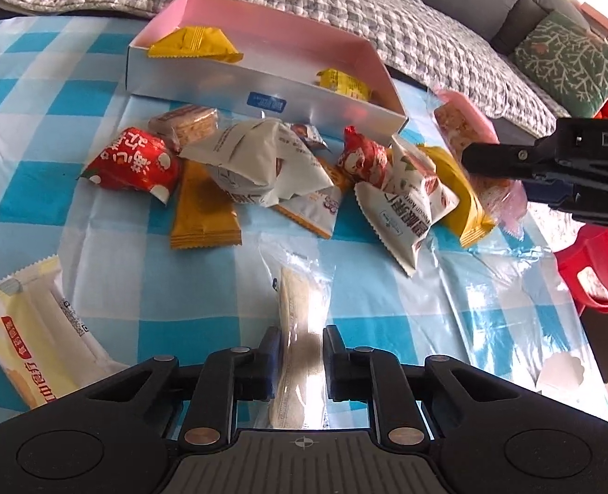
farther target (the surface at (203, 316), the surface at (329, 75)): The surface at (329, 75).
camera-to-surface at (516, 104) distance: 56.7 cm.
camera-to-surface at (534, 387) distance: 22.8 cm.
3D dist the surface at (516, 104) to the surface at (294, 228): 61.7 cm.
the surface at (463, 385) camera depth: 8.1 cm.
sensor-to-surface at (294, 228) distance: 22.8 cm.
